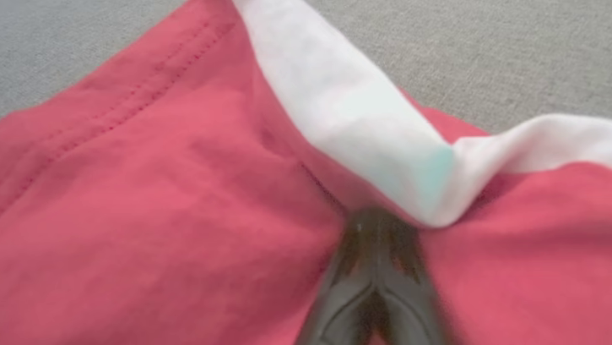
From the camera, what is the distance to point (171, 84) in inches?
4.48

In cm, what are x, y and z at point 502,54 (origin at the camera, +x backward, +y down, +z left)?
(-14.8, -4.5, -7.4)

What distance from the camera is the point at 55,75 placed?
0.21 metres

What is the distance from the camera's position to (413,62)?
155 mm

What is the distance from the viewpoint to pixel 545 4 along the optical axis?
0.17 meters

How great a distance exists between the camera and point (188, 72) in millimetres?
115

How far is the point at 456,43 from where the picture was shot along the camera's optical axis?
0.524 ft

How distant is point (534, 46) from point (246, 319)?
0.462 feet

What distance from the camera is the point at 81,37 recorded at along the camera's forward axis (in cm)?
23.6

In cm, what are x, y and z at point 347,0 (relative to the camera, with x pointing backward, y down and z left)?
(-20.6, -8.4, -2.1)

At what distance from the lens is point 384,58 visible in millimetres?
160

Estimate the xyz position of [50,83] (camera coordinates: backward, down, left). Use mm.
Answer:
(-204, -39, 113)

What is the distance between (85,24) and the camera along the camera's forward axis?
248 millimetres

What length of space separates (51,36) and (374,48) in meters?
0.18
